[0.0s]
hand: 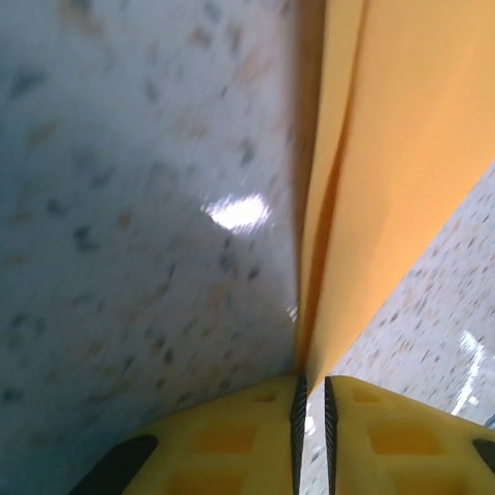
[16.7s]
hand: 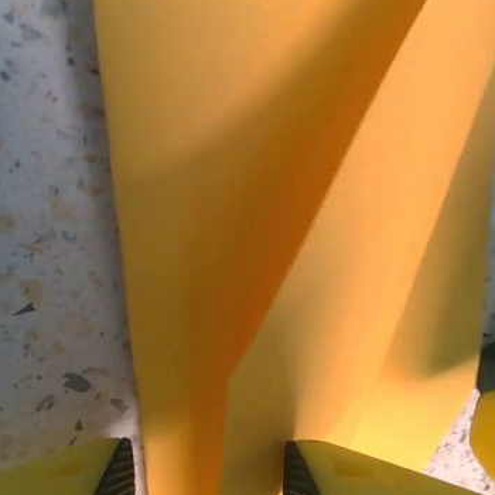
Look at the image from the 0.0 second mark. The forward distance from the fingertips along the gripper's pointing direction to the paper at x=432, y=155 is 2 cm.
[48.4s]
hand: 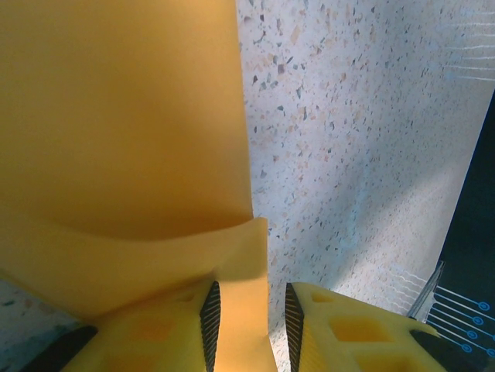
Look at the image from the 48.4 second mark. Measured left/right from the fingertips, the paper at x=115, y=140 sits 3 cm to the left.
